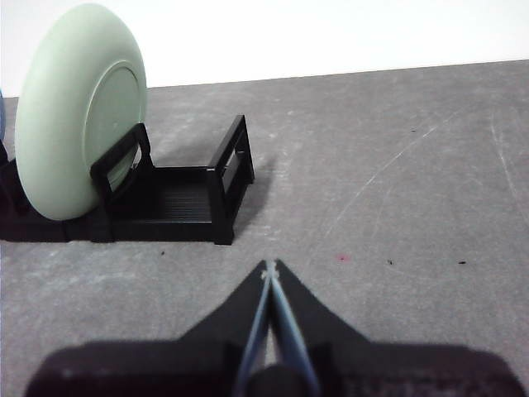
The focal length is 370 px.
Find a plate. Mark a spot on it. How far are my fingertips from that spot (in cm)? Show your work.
Where the fingertips would meet: at (270, 269), depth: about 13.4 cm
Plate: at (83, 97), depth: about 28.8 cm
Forward = object depth - fingertip depth = 28.8 - 13.4 = 15.4 cm
Right of the fingertips: about -14.4 cm
Down from the fingertips: about -10.3 cm
Straight-line distance = sqrt(forward^2 + right^2 + down^2) = sqrt(15.4^2 + (-14.4)^2 + (-10.3)^2) = 23.5 cm
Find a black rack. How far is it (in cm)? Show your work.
Position in the image: (160, 203)
Edge pixels: (127, 132), (127, 240)
Size in the image = 240 - 132 = 108 px
Actual size: about 11.0 cm
Distance = focal length * actual size / size in the image = 370 * 11.0 / 108 = 37.7 cm
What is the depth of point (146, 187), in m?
0.429
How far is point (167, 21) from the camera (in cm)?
73.8
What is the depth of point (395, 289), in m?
0.273
